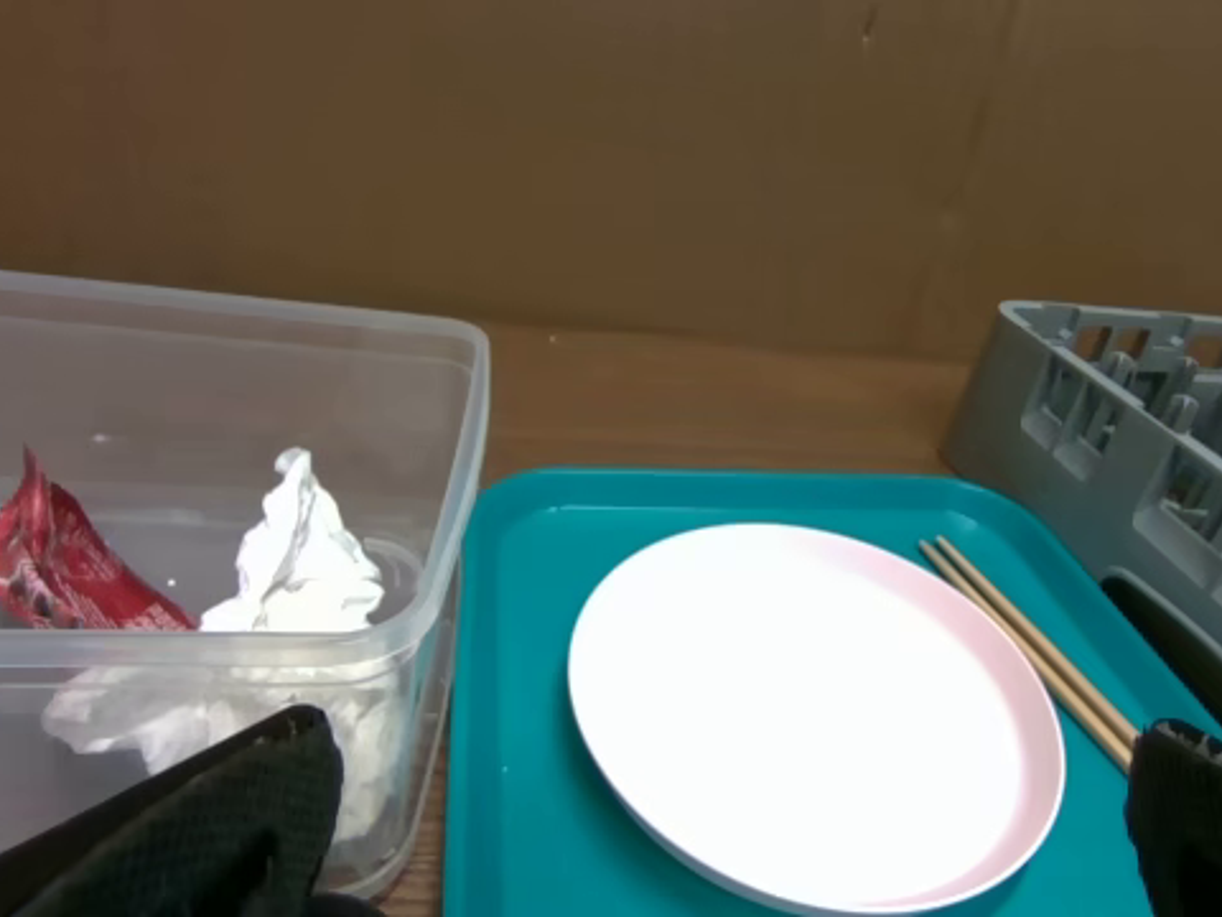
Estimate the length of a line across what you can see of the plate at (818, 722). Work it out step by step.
True size ≈ 17.9 cm
Edges: (576, 719), (1057, 719)
Size in pixels = 1057 − 576 = 481 px
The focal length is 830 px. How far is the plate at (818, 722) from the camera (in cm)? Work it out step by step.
Distance from the camera = focal length × true size / size in pixels = 830 × 17.9 / 481 = 30.9 cm
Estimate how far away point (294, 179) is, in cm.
52.2
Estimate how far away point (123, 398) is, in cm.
31.8
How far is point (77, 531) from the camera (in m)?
0.285
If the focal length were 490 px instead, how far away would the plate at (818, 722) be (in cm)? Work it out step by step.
Distance from the camera = focal length × true size / size in pixels = 490 × 17.9 / 481 = 18.2 cm
